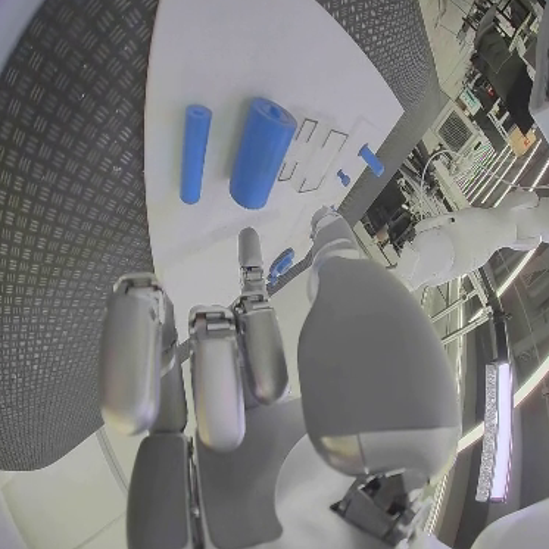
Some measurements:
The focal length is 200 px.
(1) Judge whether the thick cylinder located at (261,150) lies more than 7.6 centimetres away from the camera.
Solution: Yep.
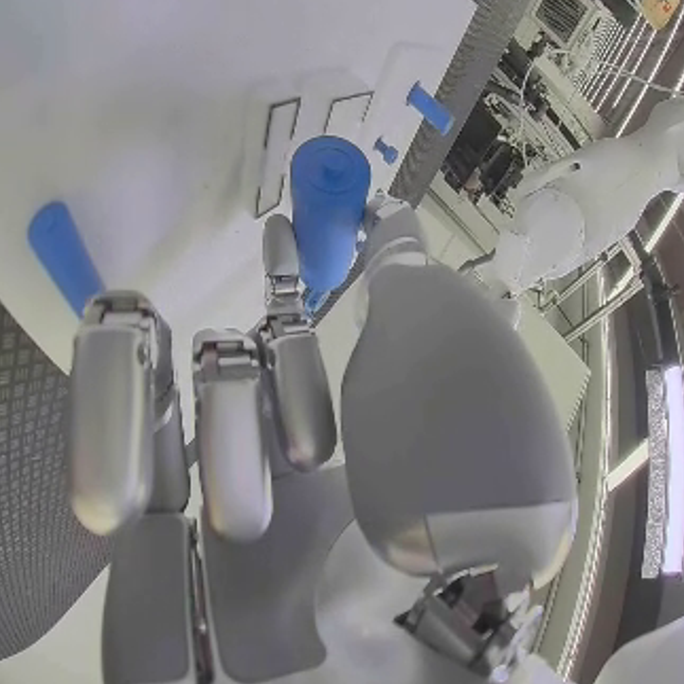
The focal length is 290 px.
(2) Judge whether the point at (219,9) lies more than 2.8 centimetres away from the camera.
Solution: Yep.
